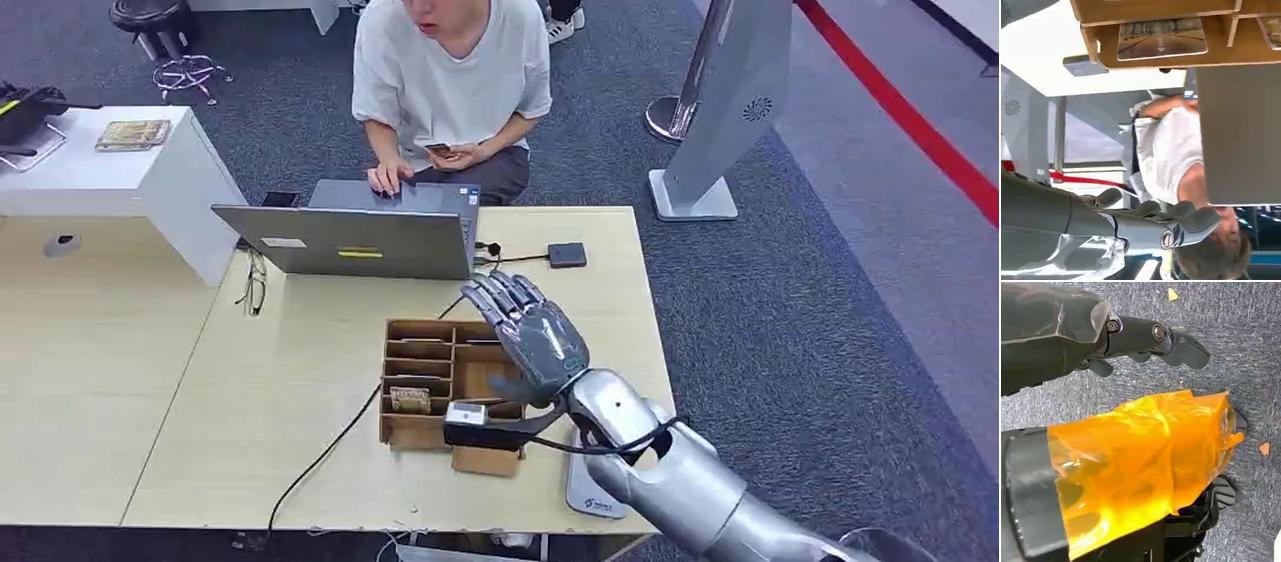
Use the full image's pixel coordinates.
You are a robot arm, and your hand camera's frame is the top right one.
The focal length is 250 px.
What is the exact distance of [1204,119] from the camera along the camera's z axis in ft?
1.024

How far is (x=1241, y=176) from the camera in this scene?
272mm

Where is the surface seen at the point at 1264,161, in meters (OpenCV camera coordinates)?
(0.139, 0.025, 0.277)

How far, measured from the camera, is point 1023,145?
1309mm

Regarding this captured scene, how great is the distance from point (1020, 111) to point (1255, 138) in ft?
4.280

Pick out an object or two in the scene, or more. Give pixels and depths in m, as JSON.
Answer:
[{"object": "organizer", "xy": [1229, 55], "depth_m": 0.182}]

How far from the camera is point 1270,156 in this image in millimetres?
280

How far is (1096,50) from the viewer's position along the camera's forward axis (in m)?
0.203

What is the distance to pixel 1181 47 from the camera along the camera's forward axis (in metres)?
0.157

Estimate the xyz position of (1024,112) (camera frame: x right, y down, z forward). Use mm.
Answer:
(-603, -141, 1331)

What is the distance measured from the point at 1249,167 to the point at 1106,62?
19.1 cm

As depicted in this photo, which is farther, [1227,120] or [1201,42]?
[1227,120]

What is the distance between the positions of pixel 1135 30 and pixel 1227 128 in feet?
0.590

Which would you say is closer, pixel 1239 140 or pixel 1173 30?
pixel 1173 30

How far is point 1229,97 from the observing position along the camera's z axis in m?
0.322

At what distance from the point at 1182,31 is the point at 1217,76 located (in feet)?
0.623

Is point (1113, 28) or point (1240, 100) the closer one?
point (1113, 28)

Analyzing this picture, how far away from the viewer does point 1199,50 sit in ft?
0.501
